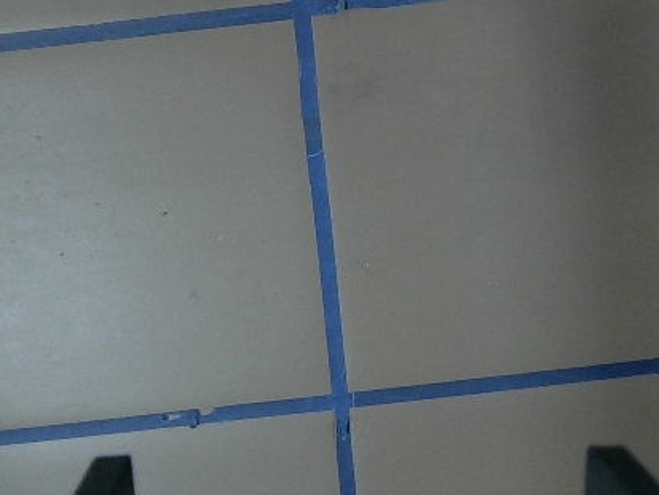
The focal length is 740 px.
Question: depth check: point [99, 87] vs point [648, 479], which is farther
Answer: Of point [99, 87] and point [648, 479], the camera is farther from point [99, 87].

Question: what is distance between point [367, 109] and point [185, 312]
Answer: Measured point to point, point [367, 109] and point [185, 312] are 16.6 cm apart.

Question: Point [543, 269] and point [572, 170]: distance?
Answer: Between point [543, 269] and point [572, 170], the distance is 6.3 cm.

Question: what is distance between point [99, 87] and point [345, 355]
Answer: Point [345, 355] lies at a distance from point [99, 87] of about 22.0 cm.

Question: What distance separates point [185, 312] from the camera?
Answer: Point [185, 312] sits 45.4 cm from the camera.

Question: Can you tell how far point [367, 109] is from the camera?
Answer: The z-distance from the camera to point [367, 109] is 43.2 cm.

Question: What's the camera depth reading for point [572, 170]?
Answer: Seen from the camera, point [572, 170] lies at a depth of 44.6 cm.

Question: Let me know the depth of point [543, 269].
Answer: The z-distance from the camera to point [543, 269] is 45.9 cm.

